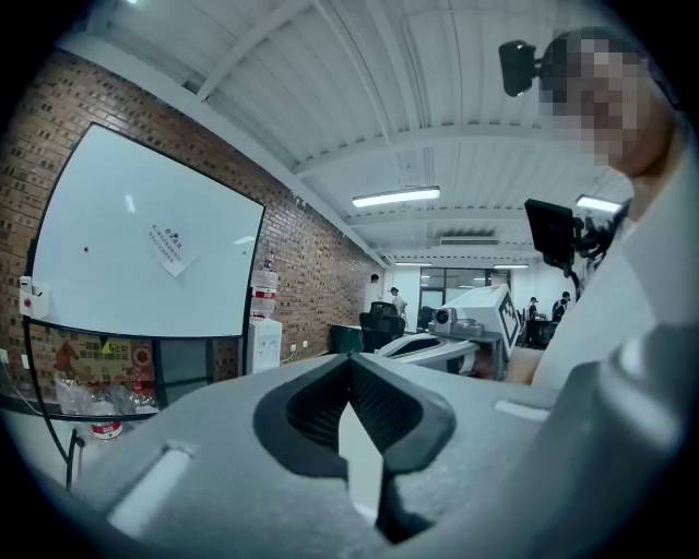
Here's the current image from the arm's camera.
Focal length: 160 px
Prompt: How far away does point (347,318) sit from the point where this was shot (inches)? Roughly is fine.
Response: 139in

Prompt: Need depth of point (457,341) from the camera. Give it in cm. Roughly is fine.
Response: 16cm

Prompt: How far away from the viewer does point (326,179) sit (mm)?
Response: 2314mm

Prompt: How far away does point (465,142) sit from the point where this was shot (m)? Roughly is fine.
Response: 1.17m

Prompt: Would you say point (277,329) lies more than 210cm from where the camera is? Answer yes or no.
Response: no

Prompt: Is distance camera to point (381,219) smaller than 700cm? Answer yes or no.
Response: yes

